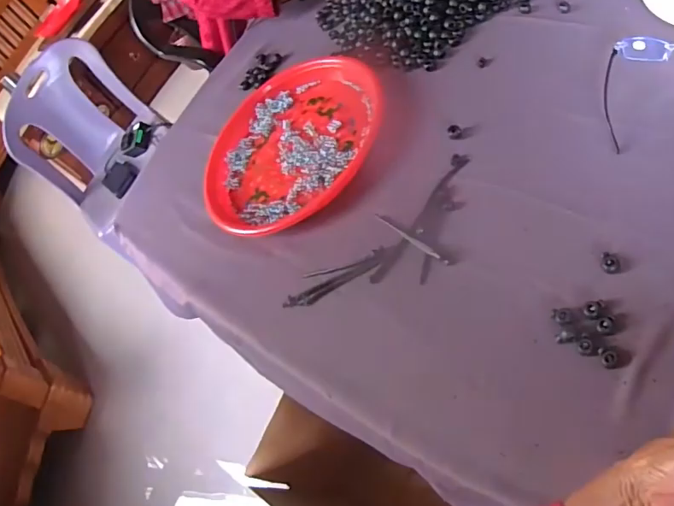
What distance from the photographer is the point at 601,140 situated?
0.456 meters

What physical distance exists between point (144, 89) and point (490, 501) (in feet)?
6.550

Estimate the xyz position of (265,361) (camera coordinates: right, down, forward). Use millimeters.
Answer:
(-80, 110, 556)

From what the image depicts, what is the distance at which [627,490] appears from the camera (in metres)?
0.293

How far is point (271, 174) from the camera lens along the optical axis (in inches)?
26.04

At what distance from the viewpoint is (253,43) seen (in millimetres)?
846

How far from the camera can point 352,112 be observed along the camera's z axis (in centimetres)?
64.1

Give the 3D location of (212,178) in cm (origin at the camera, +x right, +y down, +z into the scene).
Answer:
(-17.3, -9.8, 69.2)

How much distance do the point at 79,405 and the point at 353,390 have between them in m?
1.263

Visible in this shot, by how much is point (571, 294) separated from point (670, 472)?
0.593 ft

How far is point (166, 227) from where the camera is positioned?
0.769m

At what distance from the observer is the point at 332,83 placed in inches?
27.12

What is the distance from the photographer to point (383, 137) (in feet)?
1.938

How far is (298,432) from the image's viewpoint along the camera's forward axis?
30.39 inches

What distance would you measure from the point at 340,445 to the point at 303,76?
55.5 centimetres

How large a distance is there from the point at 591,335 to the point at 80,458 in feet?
5.304

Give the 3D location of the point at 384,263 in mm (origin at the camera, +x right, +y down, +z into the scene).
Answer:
(47, 11, 516)
